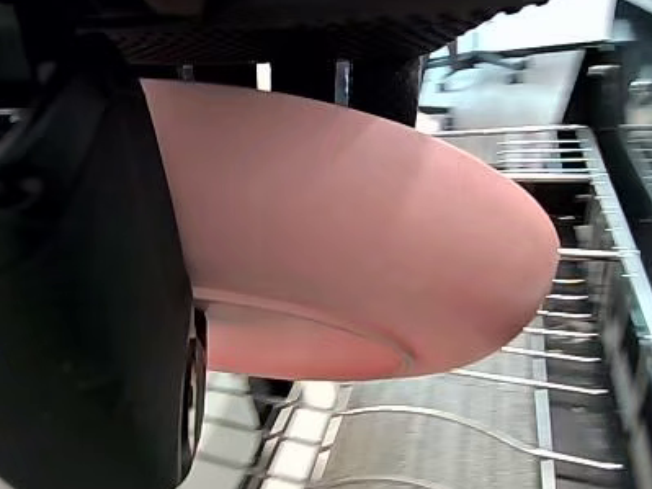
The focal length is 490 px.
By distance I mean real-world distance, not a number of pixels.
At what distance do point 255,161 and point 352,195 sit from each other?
17 mm

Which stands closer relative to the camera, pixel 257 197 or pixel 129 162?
pixel 129 162

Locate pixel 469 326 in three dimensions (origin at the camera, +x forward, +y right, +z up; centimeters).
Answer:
(10.0, 2.7, -1.5)

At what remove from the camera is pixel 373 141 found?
3.19 inches

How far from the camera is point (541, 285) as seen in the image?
10.4cm

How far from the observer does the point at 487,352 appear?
0.360 ft

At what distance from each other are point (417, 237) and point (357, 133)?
2.1 cm

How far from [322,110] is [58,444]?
0.060m

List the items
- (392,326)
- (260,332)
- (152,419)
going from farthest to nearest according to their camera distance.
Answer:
1. (260,332)
2. (392,326)
3. (152,419)

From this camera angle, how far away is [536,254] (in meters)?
0.101

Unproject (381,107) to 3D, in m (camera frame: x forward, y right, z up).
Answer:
(0.100, 0.011, 0.028)

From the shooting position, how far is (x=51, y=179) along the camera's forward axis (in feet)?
0.150

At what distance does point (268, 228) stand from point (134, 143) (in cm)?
2.9

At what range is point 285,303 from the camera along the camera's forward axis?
0.086 m

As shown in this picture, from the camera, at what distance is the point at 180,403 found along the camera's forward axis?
0.256ft

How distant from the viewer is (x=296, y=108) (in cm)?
7.7

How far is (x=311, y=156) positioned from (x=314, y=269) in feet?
0.063

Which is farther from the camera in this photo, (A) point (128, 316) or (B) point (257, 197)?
(B) point (257, 197)

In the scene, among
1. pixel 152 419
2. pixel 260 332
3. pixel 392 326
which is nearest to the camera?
pixel 152 419

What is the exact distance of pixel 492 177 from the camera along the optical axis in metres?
0.092

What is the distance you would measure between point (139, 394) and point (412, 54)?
0.072 metres

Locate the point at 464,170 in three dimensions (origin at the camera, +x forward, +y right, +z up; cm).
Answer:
(8.8, 2.4, 1.3)
